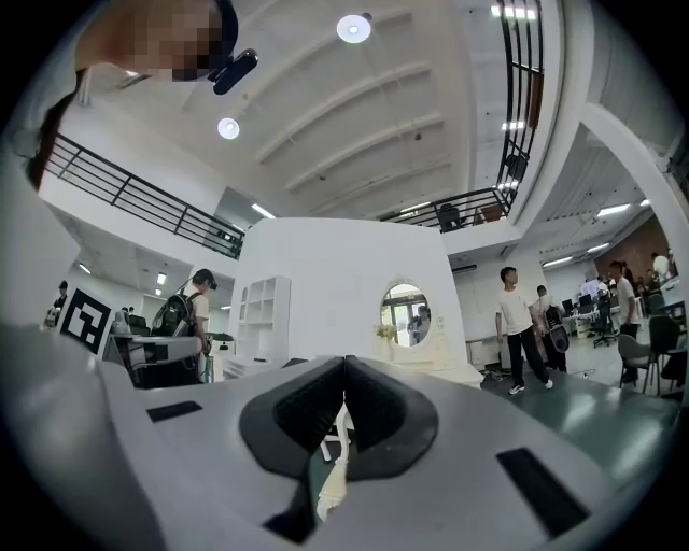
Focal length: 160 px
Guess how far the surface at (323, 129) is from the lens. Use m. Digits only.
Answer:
3.61
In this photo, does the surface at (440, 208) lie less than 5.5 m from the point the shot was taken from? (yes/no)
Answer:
yes
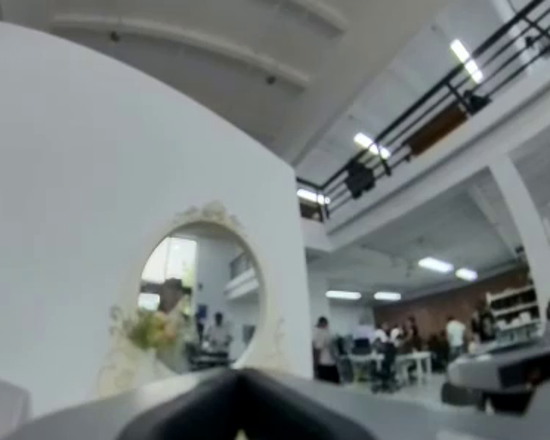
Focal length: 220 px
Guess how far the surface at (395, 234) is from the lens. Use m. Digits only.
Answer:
3.37
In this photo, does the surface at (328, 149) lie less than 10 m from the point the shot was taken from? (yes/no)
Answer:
yes
